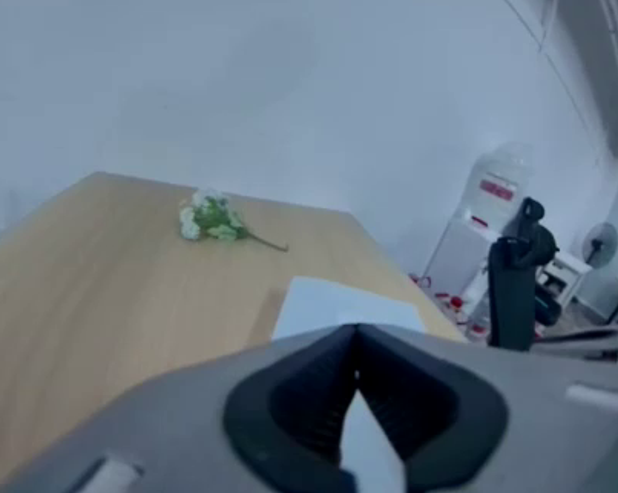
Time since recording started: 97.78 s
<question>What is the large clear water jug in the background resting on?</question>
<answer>A white water dispenser</answer>
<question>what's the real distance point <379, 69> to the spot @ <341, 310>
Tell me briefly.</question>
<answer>Approximately 0.919 m.</answer>
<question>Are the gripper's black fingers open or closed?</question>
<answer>The gripper looks closed, with its fingertips meeting.</answer>
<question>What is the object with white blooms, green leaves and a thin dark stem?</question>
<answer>It is a sprig of flowers, possibly artificial.</answer>
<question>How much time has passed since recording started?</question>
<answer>97.78 s</answer>
